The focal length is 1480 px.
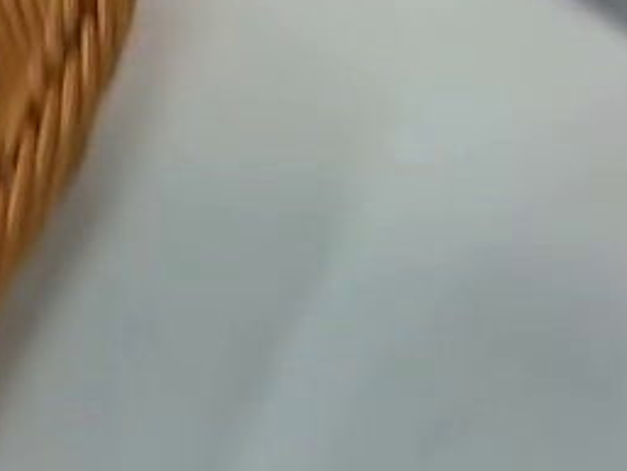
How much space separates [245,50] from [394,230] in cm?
5.5

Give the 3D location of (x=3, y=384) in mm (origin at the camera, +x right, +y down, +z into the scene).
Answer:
(-65, 31, 307)

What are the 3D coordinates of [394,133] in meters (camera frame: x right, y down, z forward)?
(0.018, -0.023, 0.339)

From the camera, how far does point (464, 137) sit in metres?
0.340

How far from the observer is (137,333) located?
12.38 inches

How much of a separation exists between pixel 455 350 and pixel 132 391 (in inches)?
2.74

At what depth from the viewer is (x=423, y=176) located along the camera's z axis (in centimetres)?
33.5

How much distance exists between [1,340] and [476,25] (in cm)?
13.2

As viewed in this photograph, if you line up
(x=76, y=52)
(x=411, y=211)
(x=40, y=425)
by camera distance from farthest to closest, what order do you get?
(x=411, y=211), (x=40, y=425), (x=76, y=52)

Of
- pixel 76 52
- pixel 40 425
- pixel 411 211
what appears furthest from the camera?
pixel 411 211

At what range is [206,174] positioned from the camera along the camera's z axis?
0.331 metres

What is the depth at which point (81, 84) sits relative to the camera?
26.3 centimetres

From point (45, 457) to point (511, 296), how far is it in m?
0.106

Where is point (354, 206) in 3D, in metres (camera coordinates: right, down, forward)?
(0.009, -0.007, 0.331)

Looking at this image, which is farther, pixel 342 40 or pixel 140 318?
pixel 342 40

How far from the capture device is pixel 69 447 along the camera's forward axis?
303 mm

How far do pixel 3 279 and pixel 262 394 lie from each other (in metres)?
0.078

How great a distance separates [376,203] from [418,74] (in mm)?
35

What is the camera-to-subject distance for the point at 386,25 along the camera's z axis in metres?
0.350

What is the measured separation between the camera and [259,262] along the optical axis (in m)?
0.324

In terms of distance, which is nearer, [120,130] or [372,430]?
[372,430]

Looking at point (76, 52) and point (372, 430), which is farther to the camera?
point (372, 430)

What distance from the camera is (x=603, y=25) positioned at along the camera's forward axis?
1.167ft
